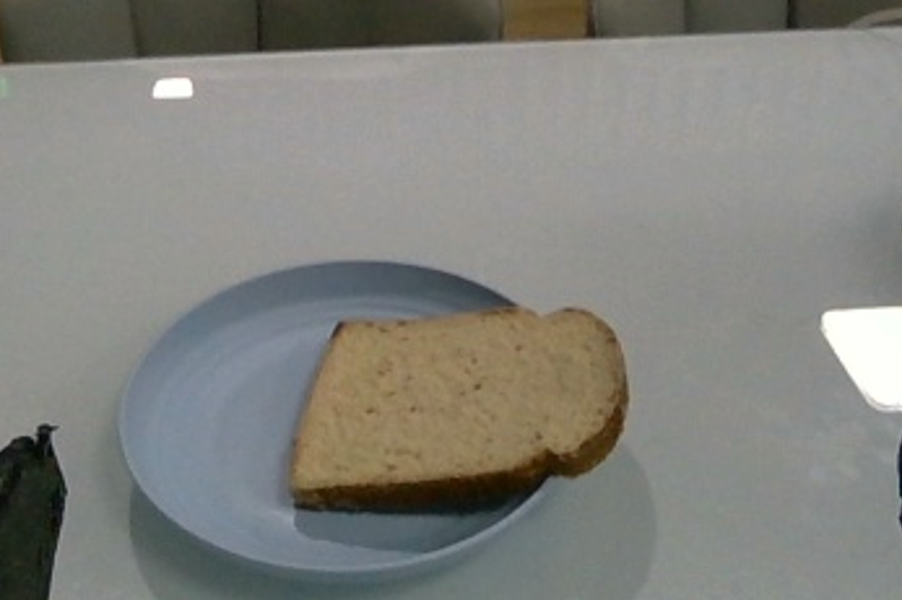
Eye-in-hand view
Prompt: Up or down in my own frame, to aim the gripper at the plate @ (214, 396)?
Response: Move down.

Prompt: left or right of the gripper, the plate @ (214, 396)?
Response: For the plate @ (214, 396), it's left.

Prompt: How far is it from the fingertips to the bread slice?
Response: 335 millimeters away.

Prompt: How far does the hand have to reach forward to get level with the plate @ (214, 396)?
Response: 292 millimeters along the approach axis.

